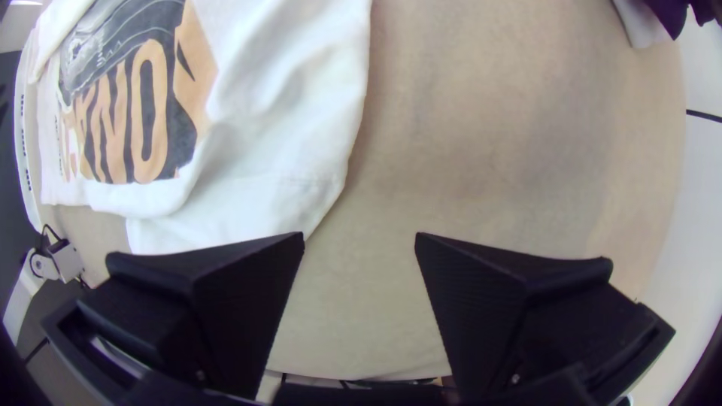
camera to point (541, 177) distance pls -> 139 mm.
I'd like to know the distance between point (429, 143) and point (342, 74). -> 59 mm.
Guess how far point (429, 143) is from the lens. -> 139 mm.
At what distance from the camera does point (275, 189) appear? -> 144 mm.
Say the depth of point (301, 76). -> 118 mm.
Need depth of point (507, 31) from the camera. -> 119 mm.
